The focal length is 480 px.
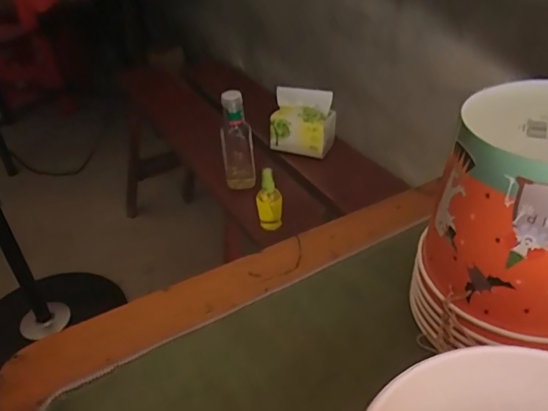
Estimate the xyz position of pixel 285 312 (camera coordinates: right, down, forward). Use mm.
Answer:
(11, 100, 447)

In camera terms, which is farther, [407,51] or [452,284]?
[407,51]

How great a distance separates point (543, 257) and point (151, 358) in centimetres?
31.7

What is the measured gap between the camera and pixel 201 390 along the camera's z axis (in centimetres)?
38.7

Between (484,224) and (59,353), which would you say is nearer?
(484,224)

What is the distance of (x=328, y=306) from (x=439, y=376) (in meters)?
0.21

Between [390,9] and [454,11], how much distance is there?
0.24m

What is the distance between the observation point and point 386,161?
1382 mm

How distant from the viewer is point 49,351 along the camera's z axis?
43.7 cm

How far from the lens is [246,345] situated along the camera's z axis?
16.48 inches

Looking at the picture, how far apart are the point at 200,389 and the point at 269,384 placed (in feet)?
0.18

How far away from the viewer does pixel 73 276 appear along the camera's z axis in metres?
1.34

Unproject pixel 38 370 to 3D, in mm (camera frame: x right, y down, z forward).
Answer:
(-208, 146, 424)

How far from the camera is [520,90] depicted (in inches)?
14.56

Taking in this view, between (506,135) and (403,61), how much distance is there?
95.5 cm

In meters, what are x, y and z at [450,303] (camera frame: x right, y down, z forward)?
(0.137, 0.076, 0.373)

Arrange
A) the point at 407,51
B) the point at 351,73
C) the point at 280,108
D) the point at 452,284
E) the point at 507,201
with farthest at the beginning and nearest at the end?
the point at 351,73
the point at 407,51
the point at 280,108
the point at 452,284
the point at 507,201

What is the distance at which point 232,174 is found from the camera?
1.02 m

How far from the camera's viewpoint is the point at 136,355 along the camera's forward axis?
0.42 meters

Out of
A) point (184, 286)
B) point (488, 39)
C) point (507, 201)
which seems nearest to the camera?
point (507, 201)

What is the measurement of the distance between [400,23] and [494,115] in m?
0.88

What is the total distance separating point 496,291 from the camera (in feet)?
1.13

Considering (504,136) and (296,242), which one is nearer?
(504,136)
